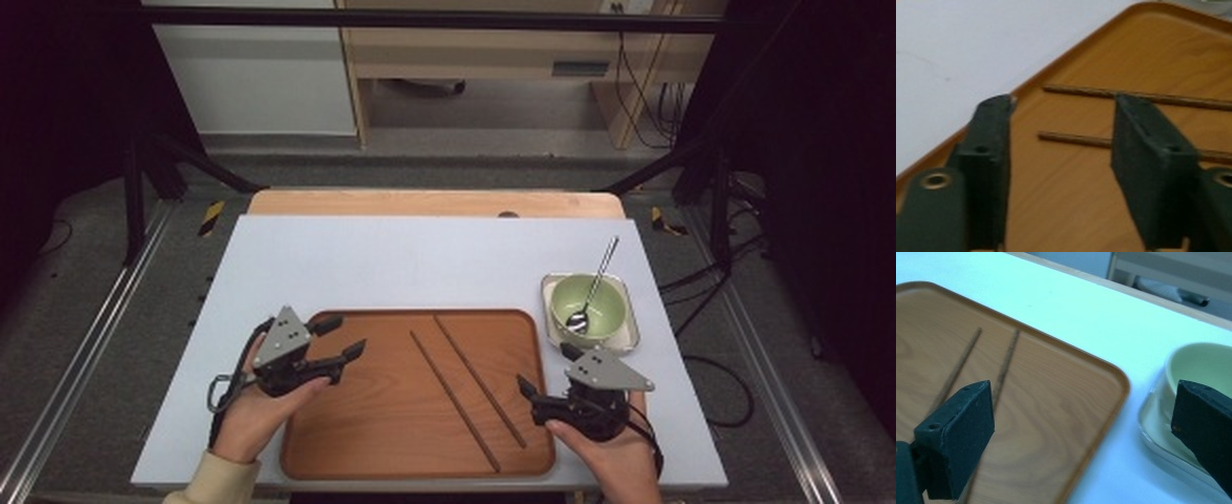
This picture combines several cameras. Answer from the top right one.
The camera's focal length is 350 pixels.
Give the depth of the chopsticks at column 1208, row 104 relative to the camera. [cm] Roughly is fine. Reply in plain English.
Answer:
About 26 cm.
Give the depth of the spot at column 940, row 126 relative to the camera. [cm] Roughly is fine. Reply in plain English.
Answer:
About 25 cm.
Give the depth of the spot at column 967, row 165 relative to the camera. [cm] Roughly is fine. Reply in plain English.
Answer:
About 7 cm.
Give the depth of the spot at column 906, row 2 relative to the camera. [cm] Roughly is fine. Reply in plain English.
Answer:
About 37 cm.
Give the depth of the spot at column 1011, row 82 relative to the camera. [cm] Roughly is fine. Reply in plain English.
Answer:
About 28 cm.
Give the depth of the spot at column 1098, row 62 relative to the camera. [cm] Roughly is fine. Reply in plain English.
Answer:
About 30 cm.
